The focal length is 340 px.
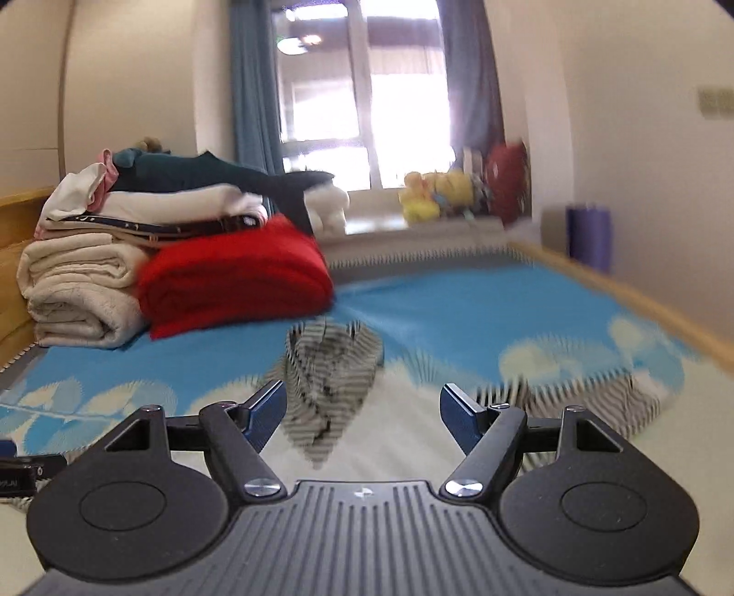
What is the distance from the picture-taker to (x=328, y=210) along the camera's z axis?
143.7cm

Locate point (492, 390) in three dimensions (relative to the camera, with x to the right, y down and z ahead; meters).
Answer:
(0.234, 0.145, 0.560)

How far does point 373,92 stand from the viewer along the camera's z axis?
193.4 centimetres

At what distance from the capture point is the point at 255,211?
0.999 metres

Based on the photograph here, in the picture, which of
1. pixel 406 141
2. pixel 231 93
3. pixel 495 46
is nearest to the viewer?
pixel 495 46

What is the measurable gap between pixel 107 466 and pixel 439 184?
63.07 inches

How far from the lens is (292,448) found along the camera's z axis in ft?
1.553

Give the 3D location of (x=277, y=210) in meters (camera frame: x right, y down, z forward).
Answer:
(-0.280, -0.336, 1.123)

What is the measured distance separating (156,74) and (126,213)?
0.792 metres

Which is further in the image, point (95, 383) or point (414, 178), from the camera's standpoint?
point (414, 178)

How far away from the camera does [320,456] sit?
1.488 ft

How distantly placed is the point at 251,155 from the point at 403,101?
104.1cm

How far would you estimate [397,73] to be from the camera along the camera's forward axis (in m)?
1.883

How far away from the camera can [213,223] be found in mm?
942

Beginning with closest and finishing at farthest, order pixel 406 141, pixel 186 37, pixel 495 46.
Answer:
pixel 186 37 < pixel 495 46 < pixel 406 141

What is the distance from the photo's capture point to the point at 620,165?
1034 mm

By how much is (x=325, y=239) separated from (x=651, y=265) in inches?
53.31

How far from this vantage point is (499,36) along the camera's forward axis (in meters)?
1.299

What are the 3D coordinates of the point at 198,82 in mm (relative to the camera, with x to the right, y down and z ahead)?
(-732, -1027, 1183)

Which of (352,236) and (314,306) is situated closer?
(314,306)

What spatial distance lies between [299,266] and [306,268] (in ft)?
0.069

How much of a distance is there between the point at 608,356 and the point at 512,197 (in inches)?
40.42

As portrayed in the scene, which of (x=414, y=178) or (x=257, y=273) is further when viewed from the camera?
(x=414, y=178)
